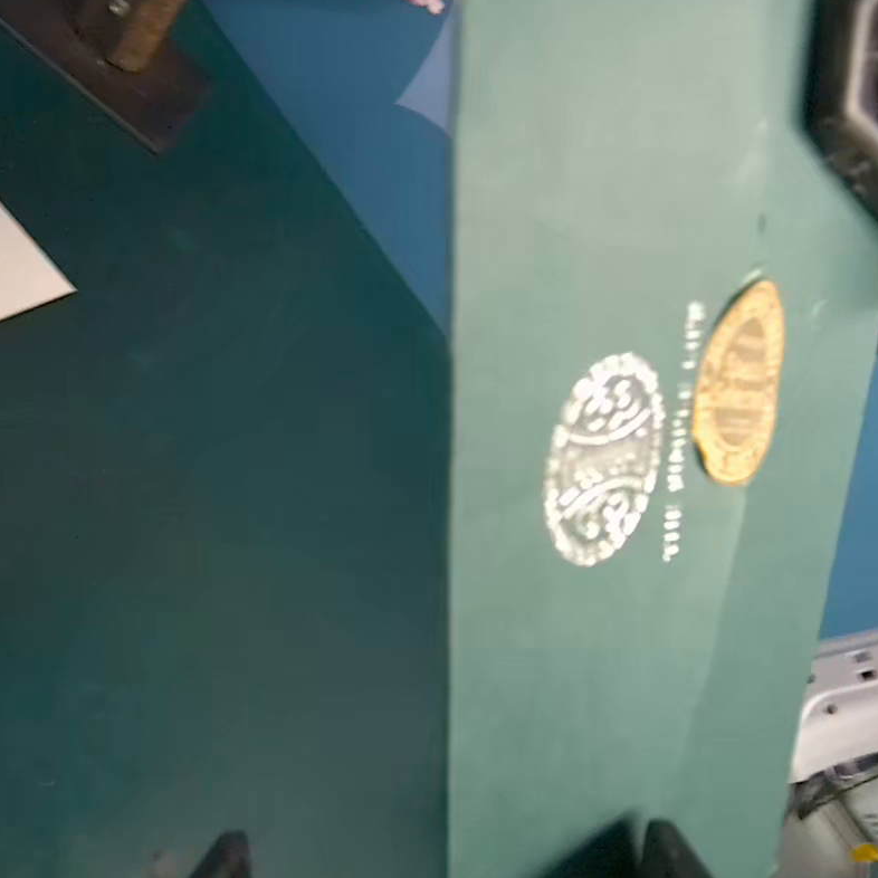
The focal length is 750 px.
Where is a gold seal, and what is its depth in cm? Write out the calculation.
Pixel: (742, 364)
Edge pixels: (726, 482), (749, 287)
Size in the image = √((749 − 726)² + (482 − 287)²) = 196 px
Actual size ≈ 2.4 cm
Distance from the camera = focal length × actual size / size in the image = 750 × 2.4 / 196 = 9.2 cm
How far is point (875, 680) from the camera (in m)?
0.409
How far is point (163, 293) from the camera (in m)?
0.476
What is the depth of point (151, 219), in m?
0.499
